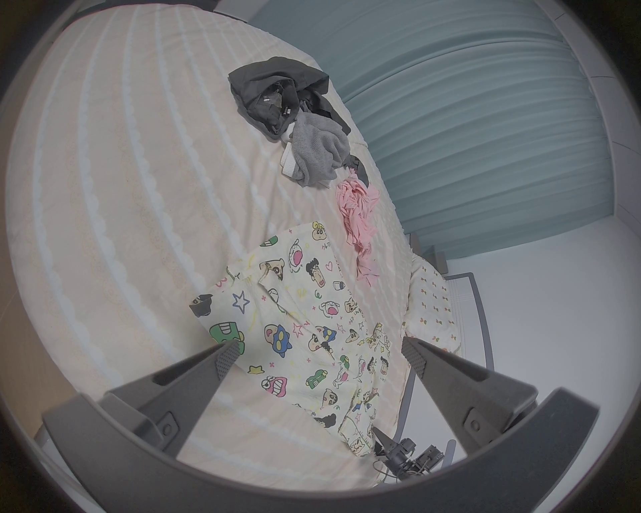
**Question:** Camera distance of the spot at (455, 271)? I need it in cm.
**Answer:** 127.3

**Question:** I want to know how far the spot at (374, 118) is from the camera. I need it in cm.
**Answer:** 111.3

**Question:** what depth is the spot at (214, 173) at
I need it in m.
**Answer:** 0.228

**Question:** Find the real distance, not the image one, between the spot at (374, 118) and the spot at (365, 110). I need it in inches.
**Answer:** 3.8

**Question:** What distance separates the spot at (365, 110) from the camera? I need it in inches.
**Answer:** 43.4

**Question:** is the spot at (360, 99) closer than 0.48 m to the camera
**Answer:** nope

